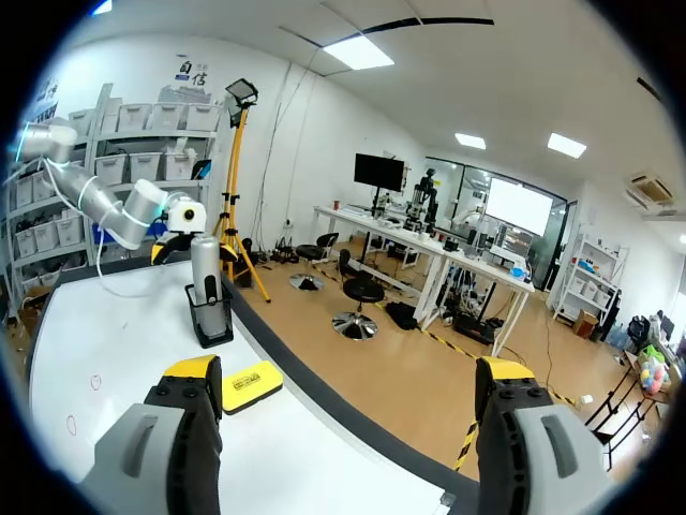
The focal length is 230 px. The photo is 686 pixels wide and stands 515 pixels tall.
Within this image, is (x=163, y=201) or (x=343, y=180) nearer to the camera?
(x=163, y=201)

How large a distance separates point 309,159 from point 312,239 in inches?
44.62

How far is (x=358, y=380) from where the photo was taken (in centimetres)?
127.3

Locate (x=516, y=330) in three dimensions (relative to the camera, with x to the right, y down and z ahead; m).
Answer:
(2.061, 0.840, 2.131)

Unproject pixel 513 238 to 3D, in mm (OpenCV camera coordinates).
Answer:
(1454, -211, 1596)

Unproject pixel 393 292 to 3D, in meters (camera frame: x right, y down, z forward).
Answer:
(0.525, 0.345, 2.581)

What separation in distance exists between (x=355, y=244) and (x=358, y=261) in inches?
43.55

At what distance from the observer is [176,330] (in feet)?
1.120

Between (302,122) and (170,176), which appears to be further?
(302,122)

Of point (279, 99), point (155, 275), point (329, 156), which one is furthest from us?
point (329, 156)

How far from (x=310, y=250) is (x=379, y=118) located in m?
3.122

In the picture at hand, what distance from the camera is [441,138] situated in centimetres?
422.3

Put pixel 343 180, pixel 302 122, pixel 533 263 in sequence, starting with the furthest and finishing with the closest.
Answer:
pixel 533 263
pixel 343 180
pixel 302 122

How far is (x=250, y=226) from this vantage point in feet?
8.449

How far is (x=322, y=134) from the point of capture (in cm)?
285.8

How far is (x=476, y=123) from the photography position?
2841mm

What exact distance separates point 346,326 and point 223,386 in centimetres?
152.1

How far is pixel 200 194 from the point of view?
5.846 feet

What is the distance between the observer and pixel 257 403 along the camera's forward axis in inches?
10.53

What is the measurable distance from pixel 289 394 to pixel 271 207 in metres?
2.728

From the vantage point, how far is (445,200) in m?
5.256

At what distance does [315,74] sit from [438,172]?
3984 millimetres
